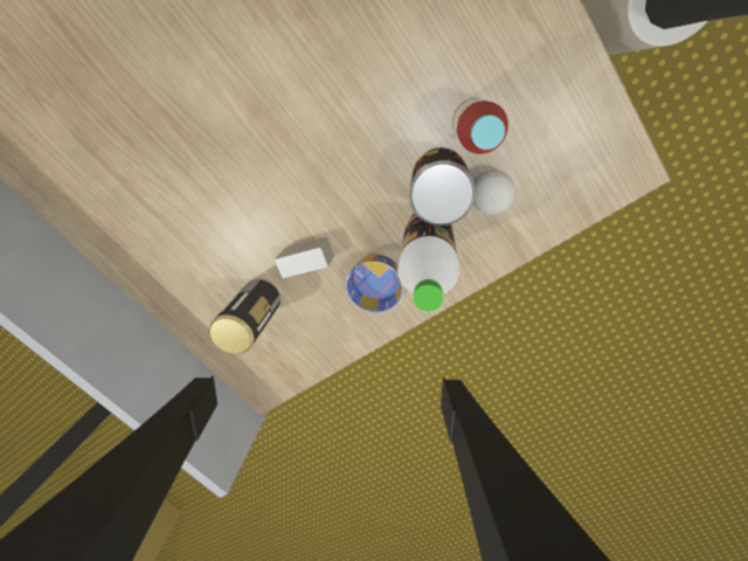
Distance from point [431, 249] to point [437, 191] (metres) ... 0.069
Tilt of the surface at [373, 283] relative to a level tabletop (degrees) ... 0
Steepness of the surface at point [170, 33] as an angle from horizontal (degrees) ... 0
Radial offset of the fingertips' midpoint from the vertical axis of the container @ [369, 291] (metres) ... 0.149
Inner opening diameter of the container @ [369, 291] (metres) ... 0.083
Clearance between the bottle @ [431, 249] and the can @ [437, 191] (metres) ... 0.007
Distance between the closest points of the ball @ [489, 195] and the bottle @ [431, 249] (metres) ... 0.039
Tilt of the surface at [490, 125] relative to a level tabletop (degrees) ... 0
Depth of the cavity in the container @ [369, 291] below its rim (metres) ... 0.035
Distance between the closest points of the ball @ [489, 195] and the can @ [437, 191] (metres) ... 0.005
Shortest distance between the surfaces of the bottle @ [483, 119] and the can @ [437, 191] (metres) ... 0.016
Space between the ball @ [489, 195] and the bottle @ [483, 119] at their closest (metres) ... 0.035
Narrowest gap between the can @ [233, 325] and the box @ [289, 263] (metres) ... 0.047
